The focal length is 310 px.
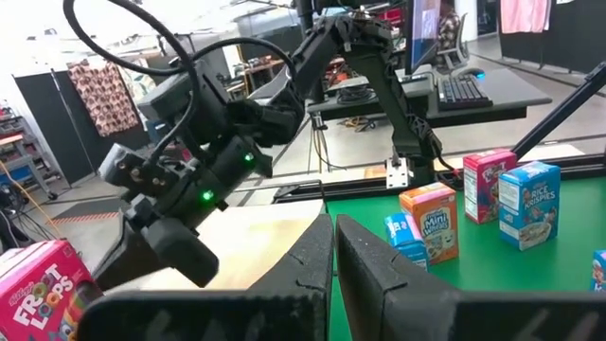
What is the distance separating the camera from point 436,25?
1.167 m

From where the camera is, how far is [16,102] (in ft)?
13.895

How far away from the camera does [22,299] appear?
0.208 m

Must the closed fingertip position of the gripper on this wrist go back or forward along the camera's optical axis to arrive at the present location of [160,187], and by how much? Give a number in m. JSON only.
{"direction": "forward", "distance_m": 0.171}

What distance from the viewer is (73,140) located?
478.0cm

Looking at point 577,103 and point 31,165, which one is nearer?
point 577,103

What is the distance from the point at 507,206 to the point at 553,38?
579.5cm

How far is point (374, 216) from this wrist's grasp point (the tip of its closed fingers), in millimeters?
575

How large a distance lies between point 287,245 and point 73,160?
18.719 feet

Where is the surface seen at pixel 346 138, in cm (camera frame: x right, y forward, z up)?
(53.6, 407.3, 46.1)

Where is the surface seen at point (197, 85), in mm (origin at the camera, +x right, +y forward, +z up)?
(-99, 280, 80)

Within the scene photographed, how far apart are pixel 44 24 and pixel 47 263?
6.202 metres

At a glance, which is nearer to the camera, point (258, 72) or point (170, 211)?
point (170, 211)

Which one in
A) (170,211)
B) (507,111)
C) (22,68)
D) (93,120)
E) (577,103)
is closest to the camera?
(170,211)

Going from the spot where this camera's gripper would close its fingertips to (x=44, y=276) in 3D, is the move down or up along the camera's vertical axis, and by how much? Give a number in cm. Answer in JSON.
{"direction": "down", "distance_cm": 5.6}

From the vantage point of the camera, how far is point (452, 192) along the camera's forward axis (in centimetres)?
45.5

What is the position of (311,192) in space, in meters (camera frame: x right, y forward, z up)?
(0.014, 0.812, -0.051)

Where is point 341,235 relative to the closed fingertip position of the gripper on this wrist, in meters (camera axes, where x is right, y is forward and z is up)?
(0.000, -0.021, 0.001)

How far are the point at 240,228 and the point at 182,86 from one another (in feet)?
0.759

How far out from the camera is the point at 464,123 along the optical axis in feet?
3.269

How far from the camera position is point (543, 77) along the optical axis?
188.24 inches

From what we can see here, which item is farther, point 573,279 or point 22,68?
point 22,68

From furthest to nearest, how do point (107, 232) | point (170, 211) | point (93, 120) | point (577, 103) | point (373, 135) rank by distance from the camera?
point (93, 120)
point (373, 135)
point (107, 232)
point (577, 103)
point (170, 211)

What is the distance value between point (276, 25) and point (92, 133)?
140.91 inches

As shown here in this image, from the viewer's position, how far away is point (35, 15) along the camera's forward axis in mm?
4510

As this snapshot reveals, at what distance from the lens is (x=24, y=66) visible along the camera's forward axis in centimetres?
443.1

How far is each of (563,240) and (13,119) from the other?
5.899m
